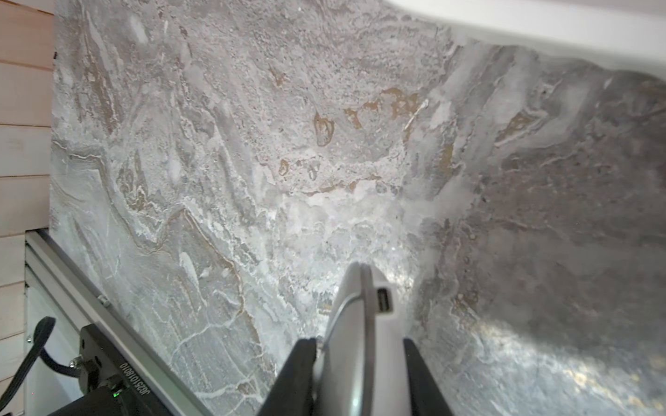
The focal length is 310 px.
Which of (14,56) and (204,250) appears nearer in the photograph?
(204,250)

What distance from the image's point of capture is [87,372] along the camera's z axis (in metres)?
0.338

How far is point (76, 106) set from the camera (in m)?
0.339

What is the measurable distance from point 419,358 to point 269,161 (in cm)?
13.5

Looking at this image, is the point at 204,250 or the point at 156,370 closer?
the point at 204,250

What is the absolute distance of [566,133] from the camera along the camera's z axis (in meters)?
0.101

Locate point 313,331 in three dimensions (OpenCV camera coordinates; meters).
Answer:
(-0.010, 0.063, 0.182)

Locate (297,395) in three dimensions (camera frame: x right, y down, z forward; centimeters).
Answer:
(-0.7, 3.9, 7.5)

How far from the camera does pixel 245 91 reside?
0.191 metres

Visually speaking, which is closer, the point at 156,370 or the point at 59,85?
the point at 156,370

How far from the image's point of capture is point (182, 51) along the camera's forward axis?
224 mm

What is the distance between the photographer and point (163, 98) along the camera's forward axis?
0.803ft

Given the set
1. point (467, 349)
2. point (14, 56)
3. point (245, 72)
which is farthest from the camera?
point (14, 56)

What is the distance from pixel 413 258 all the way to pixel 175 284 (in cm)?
20.2

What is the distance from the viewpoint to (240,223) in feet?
0.685

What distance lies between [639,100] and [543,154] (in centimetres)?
3.0

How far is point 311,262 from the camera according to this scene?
178mm

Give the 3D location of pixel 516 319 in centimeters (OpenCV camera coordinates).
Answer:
(7.1, 4.0, 11.9)

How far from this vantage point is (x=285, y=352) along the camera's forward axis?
198mm

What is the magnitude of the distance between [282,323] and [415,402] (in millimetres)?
136

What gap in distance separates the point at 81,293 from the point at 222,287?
0.795ft

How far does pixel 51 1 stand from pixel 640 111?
567 millimetres

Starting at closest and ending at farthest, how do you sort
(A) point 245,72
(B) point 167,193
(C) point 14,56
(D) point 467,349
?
(D) point 467,349, (A) point 245,72, (B) point 167,193, (C) point 14,56
